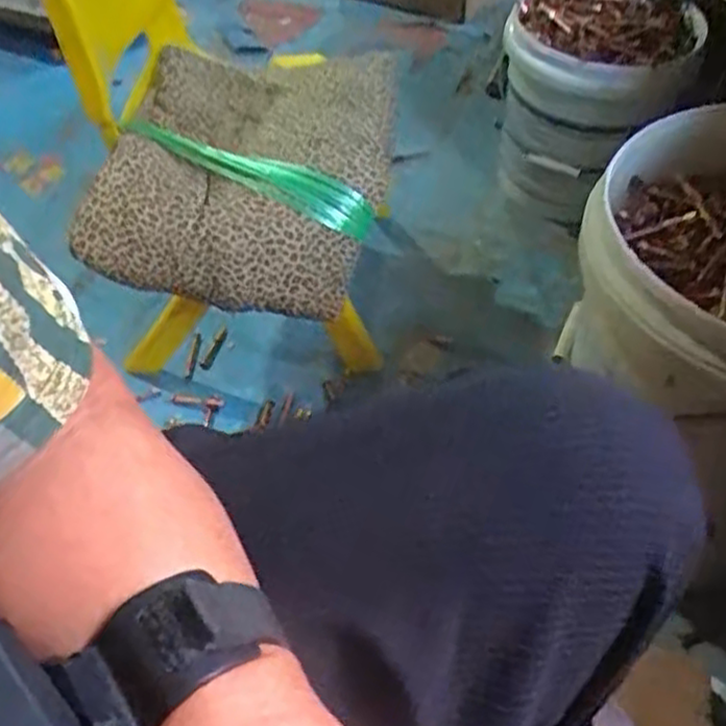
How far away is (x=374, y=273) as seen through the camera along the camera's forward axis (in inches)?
39.45

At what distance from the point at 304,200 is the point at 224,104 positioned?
22.0 centimetres

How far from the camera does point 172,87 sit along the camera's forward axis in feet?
2.76

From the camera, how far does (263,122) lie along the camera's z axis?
0.80m

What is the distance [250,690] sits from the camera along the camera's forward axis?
0.21 m

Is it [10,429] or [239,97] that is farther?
[239,97]

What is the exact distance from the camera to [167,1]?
0.89m

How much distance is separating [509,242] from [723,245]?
505 millimetres

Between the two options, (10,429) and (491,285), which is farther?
(491,285)

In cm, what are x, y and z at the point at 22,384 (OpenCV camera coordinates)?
(-11.4, 0.7, 25.5)

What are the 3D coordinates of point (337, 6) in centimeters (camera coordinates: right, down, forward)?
(-5.1, -70.6, 150.7)

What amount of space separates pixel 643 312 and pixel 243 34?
108.3 cm

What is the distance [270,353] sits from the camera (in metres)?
0.96

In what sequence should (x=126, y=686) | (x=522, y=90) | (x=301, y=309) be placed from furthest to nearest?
(x=522, y=90) > (x=301, y=309) > (x=126, y=686)

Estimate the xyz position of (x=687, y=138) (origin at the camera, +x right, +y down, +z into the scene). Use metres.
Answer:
(0.265, -0.183, 0.619)

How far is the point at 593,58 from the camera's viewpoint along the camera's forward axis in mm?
828

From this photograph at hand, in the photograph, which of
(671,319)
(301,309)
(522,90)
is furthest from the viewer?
(522,90)

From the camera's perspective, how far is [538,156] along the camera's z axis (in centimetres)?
99.0

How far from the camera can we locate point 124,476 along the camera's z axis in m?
0.26

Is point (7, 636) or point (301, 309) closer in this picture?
point (7, 636)

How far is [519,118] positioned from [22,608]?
0.92m

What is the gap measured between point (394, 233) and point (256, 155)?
1.079 ft

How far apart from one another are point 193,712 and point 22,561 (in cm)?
8.5
